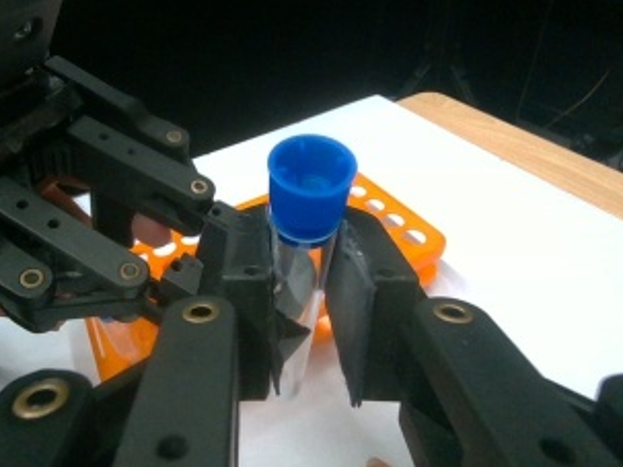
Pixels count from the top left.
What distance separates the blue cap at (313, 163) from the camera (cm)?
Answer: Around 7.5 centimetres
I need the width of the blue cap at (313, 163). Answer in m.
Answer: Around 0.012 metres
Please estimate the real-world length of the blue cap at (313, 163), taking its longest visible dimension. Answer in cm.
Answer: Around 1.8 centimetres
